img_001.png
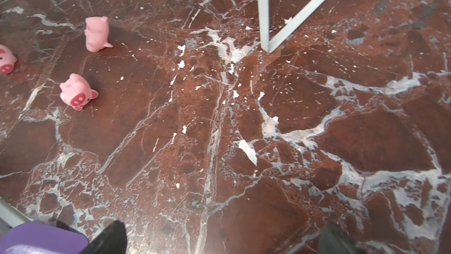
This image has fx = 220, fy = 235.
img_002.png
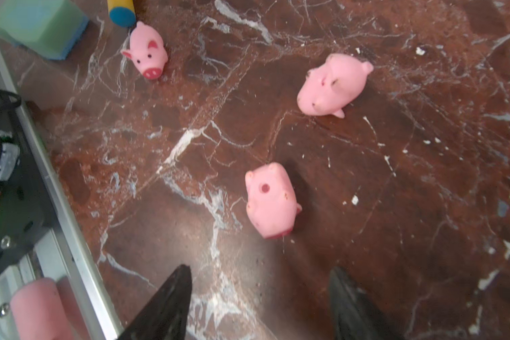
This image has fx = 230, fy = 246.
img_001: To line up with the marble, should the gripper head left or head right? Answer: Right.
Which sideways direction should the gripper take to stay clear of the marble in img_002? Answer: Left.
